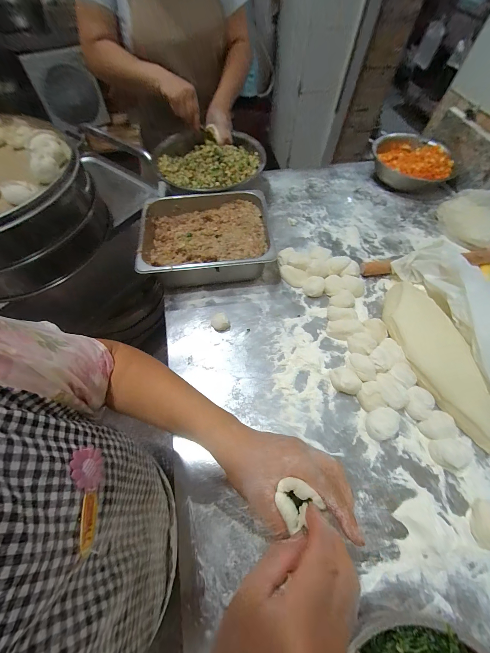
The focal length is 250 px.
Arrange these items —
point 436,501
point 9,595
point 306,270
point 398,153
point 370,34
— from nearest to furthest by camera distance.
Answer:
point 9,595, point 436,501, point 306,270, point 398,153, point 370,34

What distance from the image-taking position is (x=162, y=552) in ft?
1.087

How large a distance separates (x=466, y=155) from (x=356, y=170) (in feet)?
1.071

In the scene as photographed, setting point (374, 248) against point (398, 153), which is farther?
point (398, 153)

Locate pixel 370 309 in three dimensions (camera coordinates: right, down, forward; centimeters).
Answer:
(31.3, -4.2, 62.4)

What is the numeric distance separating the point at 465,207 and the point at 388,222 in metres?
0.207

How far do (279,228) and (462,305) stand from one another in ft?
1.620

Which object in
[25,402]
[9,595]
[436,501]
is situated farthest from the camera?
[436,501]

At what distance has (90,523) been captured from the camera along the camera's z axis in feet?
0.739

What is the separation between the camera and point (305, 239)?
2.426ft

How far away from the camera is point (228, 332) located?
0.595m

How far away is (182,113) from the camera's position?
2.478 feet

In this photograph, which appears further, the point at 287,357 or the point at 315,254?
the point at 315,254

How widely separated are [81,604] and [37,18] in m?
2.160

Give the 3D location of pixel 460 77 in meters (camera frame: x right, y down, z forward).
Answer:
(0.677, -0.781, 0.788)

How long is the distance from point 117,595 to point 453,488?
0.516 metres

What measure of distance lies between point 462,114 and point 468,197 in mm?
312

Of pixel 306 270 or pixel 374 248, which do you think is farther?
pixel 374 248

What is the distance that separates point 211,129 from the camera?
76.0 centimetres

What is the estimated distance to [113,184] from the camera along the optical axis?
0.982 metres

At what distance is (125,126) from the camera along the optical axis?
160.5cm

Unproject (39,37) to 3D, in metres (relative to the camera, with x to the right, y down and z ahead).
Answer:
(-1.045, -1.473, 1.279)

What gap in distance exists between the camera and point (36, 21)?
3.948 ft
